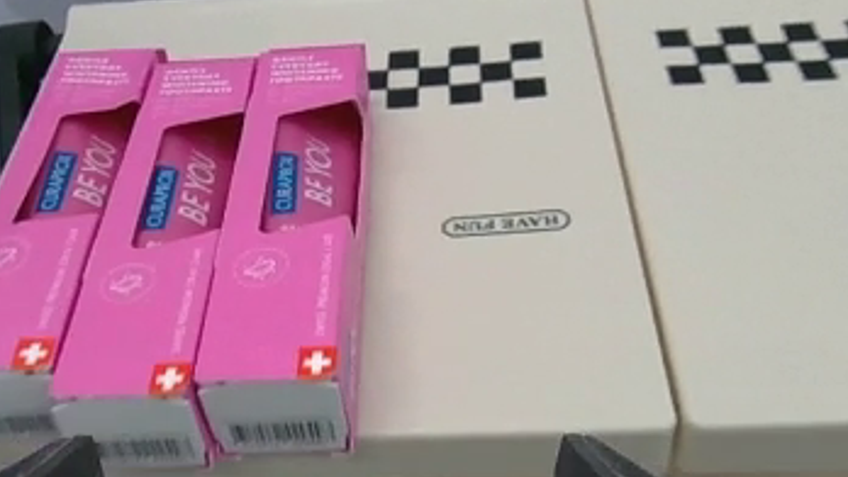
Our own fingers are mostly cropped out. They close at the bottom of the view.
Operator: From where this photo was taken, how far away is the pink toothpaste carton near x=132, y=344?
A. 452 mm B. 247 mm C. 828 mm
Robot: B
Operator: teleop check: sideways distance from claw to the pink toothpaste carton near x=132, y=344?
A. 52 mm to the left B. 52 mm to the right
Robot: A
